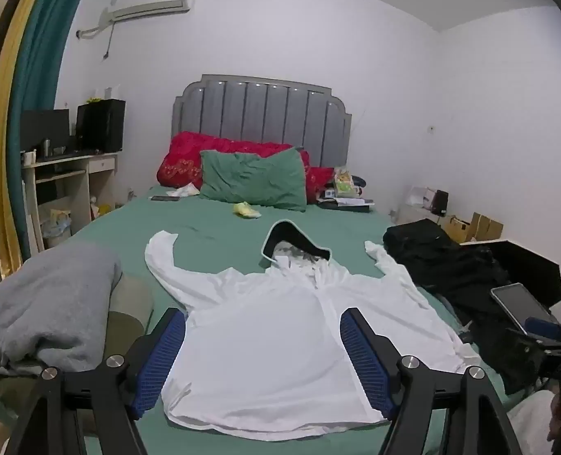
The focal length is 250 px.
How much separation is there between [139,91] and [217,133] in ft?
2.569

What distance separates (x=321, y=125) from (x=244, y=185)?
96.0cm

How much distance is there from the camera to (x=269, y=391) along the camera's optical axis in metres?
0.317

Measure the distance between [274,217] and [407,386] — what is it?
1173 mm

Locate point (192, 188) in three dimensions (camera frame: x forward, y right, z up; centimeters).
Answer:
(146.8, -53.2, 24.7)

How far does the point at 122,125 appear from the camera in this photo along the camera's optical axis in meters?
1.556

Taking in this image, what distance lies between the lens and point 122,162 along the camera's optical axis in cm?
176.0

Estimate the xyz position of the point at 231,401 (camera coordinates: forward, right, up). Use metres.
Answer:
(0.272, -0.061, -0.229)

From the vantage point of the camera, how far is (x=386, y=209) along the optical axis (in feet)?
7.599

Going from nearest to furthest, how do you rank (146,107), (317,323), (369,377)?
(369,377), (317,323), (146,107)

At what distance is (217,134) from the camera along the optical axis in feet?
6.010

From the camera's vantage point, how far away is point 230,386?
316mm

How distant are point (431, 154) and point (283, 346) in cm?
251.7

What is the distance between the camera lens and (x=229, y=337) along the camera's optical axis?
441 millimetres

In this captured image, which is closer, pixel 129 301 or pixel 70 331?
pixel 70 331

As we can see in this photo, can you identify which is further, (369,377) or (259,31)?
(259,31)

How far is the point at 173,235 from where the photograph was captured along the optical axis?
84.5 centimetres

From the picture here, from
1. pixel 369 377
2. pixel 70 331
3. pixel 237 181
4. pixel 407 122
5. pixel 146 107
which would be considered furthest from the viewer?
pixel 407 122

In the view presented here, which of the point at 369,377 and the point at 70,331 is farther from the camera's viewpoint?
the point at 70,331

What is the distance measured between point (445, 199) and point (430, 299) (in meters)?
1.864

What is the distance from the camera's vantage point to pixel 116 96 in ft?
4.678

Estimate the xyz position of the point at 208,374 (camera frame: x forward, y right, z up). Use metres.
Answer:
(0.335, -0.110, -0.229)

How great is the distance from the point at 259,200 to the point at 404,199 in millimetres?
1609
